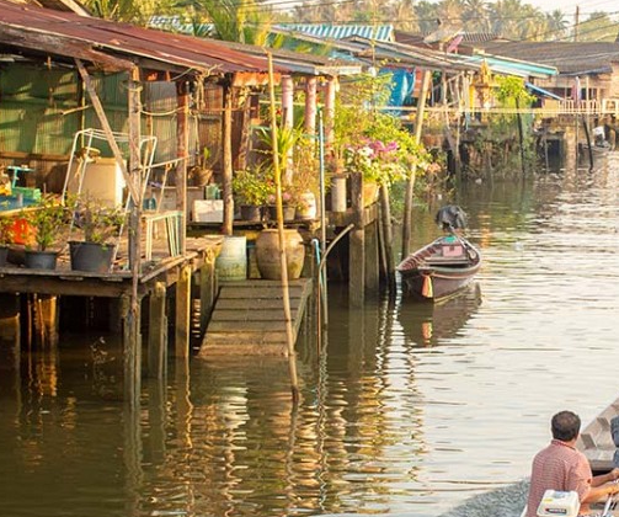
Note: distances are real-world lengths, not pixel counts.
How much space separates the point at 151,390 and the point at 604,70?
62855 millimetres

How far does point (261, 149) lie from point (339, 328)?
3736 millimetres

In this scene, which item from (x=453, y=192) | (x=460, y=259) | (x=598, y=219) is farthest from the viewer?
(x=453, y=192)

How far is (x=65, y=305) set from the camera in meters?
22.1

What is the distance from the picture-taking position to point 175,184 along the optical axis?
21.8 meters

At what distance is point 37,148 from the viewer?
70.9 feet

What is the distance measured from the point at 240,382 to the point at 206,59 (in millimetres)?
3915

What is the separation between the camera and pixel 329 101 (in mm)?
27343

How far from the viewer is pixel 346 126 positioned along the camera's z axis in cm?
2800

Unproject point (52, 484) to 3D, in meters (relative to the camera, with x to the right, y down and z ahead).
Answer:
(-2.33, 2.05, 14.30)

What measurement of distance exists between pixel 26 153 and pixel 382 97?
19.3m

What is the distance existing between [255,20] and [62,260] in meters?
16.1

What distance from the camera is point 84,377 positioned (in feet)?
62.2

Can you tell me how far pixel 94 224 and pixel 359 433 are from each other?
356cm

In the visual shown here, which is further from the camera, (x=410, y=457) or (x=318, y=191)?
(x=318, y=191)

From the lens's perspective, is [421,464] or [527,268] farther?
[527,268]

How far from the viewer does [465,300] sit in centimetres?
2641

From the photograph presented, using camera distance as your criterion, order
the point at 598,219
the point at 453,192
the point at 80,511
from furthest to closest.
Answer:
the point at 453,192, the point at 598,219, the point at 80,511

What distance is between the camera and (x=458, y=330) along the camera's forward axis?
77.1 ft

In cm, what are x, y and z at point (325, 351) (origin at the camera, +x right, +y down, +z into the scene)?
(22, 129, 2170)

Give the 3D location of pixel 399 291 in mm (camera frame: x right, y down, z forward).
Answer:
(1518, 551, 26365)

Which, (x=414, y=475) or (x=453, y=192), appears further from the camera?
(x=453, y=192)

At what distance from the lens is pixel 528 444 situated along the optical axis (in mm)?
15850
